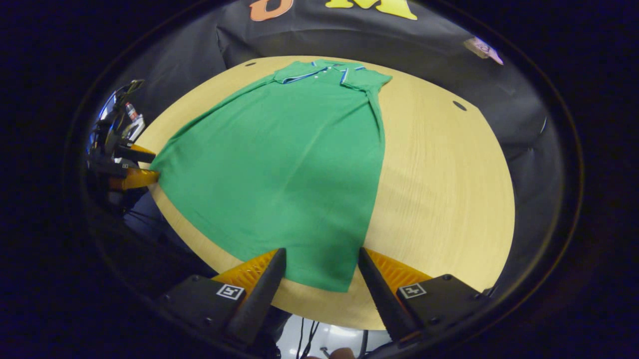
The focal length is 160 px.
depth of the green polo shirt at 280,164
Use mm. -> 185
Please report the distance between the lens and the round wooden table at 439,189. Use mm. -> 166
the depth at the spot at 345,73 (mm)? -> 333
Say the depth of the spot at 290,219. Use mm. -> 152
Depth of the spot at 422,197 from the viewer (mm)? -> 161
